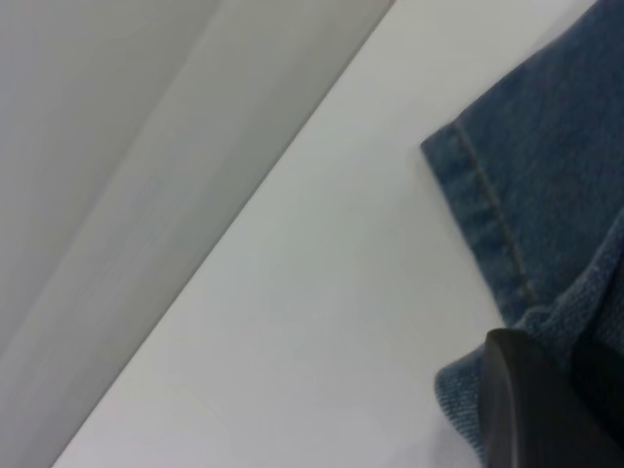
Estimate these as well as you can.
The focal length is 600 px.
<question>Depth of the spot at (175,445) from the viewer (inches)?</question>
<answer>11.6 inches or so.</answer>
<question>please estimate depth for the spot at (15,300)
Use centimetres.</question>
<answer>Close to 36.1 centimetres.</answer>
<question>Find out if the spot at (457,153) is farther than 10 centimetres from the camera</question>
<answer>yes</answer>
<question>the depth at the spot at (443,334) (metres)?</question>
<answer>The camera is 0.240 metres from the spot at (443,334).</answer>
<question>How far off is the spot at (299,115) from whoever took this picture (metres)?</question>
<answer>0.298 metres or so.</answer>
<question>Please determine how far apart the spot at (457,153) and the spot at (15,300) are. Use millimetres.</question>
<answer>Somewhere around 277 millimetres.</answer>
